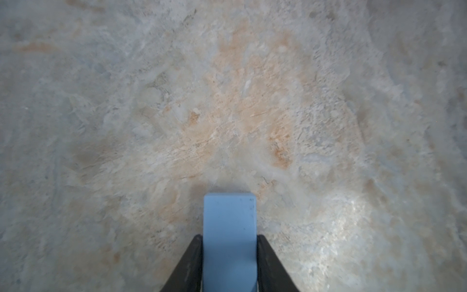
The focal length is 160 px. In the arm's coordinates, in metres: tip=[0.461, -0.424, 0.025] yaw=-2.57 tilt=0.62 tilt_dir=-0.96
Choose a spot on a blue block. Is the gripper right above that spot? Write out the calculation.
Blue block: pixel (229, 232)
Going straight down, the gripper lands at: (230, 241)
Gap right in the picture ≈ 0.000 m
Gap up in the picture ≈ 0.007 m
Picture right, in the arm's axes = (cos(yaw), sin(yaw)) = (cos(-2.57), sin(-2.57)) = (-0.841, -0.541)
Picture up, in the arm's axes = (-sin(yaw), cos(yaw)) = (0.541, -0.841)
Move = gap right * picture right + gap up * picture up = 0.000 * (-0.841, -0.541) + 0.007 * (0.541, -0.841) = (0.004, -0.006) m
Goal = tip + move = (0.461, -0.424) + (0.004, -0.006) = (0.465, -0.430) m
Distance to move = sqrt(0.004^2 + (-0.006)^2) = 0.007 m
Lined up (within 0.02 m)? 0.007 < 0.02, so yes
